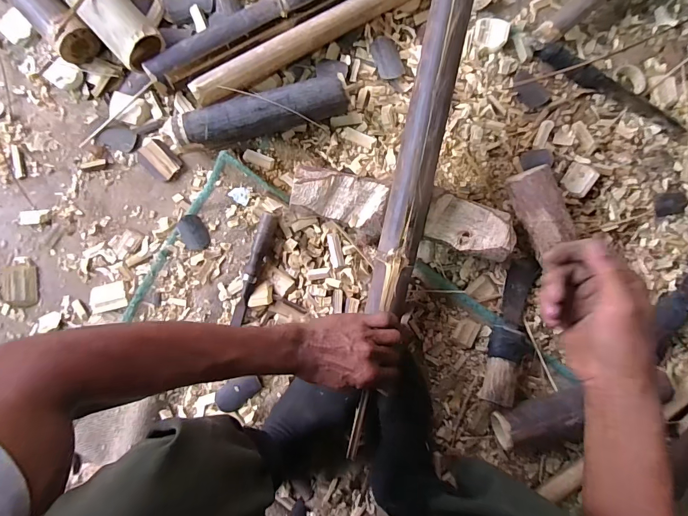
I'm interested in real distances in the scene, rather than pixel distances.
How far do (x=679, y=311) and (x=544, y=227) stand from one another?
0.26 meters

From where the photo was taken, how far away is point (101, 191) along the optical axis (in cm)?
60.1

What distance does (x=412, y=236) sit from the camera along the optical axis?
1.693 feet

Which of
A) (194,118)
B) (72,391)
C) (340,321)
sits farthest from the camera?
(194,118)

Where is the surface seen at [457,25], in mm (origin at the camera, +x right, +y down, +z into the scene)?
(141, -288, 476)

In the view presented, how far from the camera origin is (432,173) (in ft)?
1.69

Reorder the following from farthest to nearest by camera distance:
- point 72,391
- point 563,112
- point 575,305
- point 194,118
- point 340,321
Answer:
point 563,112, point 194,118, point 340,321, point 575,305, point 72,391

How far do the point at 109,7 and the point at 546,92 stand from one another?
0.65 meters

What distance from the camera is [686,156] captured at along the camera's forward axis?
1.997ft

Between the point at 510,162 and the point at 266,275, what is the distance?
0.42 metres

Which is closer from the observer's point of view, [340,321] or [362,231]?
[340,321]

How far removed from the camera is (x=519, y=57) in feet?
2.02

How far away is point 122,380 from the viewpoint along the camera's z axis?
0.31 m

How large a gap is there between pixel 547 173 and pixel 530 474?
0.46 m

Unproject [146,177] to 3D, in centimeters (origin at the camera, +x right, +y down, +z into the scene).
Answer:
(-31.0, -12.7, 60.2)

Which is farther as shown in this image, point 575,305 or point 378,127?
point 378,127

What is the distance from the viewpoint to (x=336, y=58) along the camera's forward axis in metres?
0.61

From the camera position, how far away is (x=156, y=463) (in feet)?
0.62

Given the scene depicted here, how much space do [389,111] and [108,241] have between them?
0.48m

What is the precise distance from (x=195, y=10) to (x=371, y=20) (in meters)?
0.28

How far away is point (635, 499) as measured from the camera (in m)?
0.32

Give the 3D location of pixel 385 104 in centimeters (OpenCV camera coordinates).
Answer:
(6.6, -24.4, 61.0)
